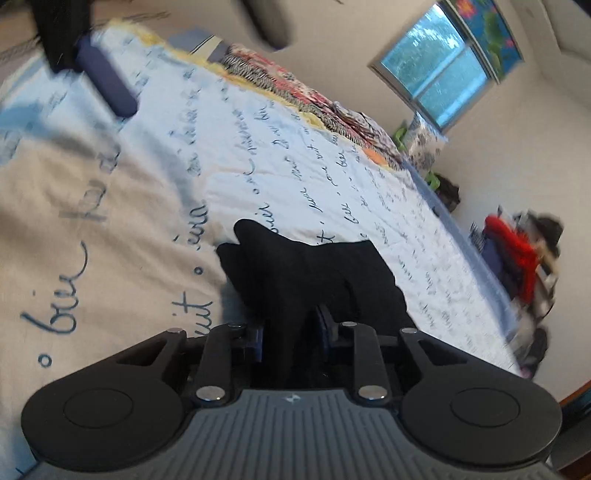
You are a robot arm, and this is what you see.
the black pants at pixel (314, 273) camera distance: 16.9cm
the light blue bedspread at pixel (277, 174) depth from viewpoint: 29.5cm
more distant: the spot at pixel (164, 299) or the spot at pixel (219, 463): The spot at pixel (164, 299)
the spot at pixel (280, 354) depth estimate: 11.8cm
